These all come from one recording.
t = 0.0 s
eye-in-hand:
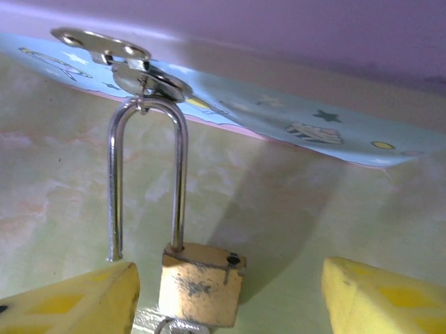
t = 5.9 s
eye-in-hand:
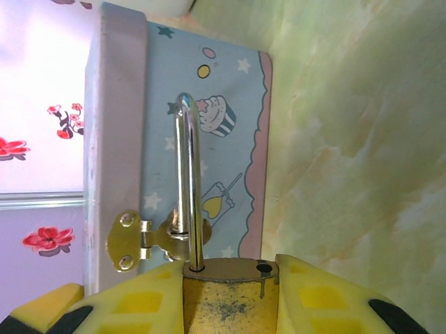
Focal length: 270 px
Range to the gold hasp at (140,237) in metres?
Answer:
0.110m.
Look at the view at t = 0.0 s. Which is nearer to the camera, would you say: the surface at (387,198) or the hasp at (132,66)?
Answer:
The hasp at (132,66).
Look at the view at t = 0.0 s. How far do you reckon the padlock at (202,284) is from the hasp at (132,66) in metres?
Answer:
0.073m.
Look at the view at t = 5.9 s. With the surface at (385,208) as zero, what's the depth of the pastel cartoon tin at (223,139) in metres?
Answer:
0.043m.
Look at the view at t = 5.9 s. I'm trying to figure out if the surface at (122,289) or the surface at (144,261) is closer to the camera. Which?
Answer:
The surface at (122,289).
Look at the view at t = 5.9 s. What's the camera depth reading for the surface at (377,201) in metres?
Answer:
0.083m.
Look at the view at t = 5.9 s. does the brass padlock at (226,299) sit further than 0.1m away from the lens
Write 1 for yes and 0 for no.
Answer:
0
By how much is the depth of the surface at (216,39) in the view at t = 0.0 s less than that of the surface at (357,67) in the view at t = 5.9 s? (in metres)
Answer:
0.044m.
